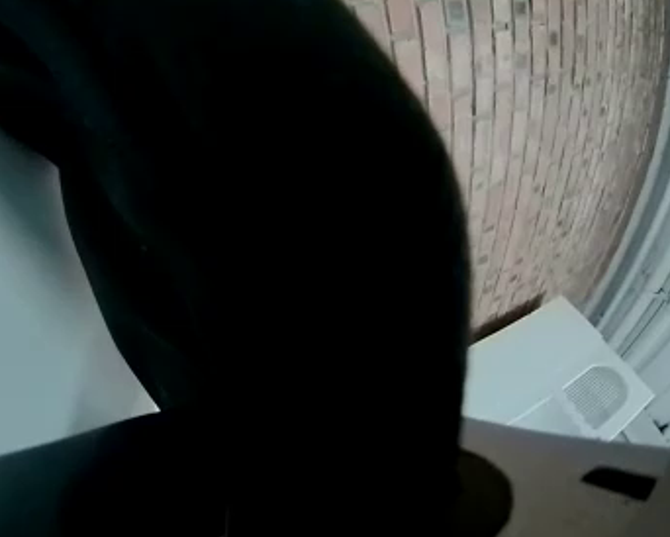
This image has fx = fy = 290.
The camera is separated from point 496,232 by 33.1 inches.
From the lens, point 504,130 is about 24.5 inches away.
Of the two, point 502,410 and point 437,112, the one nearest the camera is point 437,112.
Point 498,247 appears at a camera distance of 35.1 inches.
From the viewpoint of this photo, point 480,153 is 25.3 inches away.
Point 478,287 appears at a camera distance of 38.8 inches.
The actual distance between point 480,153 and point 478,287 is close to 19.5 inches.
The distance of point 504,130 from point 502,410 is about 33.6 inches.
